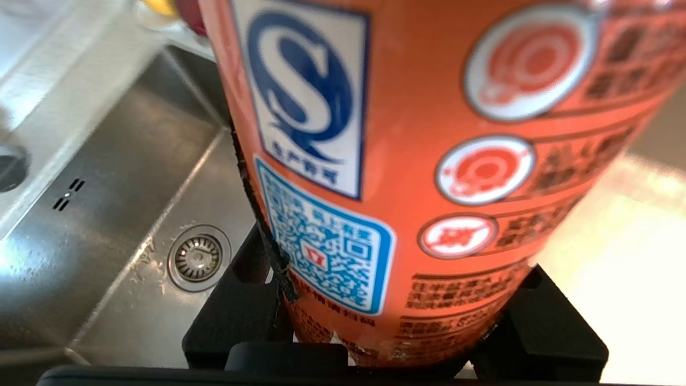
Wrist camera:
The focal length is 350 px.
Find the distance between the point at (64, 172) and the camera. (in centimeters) Approx. 45.3 centimeters
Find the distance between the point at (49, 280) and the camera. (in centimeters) Approx. 49.1 centimeters
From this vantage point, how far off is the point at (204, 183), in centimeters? Approx. 66.1 centimeters
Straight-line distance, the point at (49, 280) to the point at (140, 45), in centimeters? Approx. 36.2 centimeters
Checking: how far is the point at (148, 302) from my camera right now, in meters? Approx. 0.591 meters
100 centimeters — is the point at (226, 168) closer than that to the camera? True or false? True
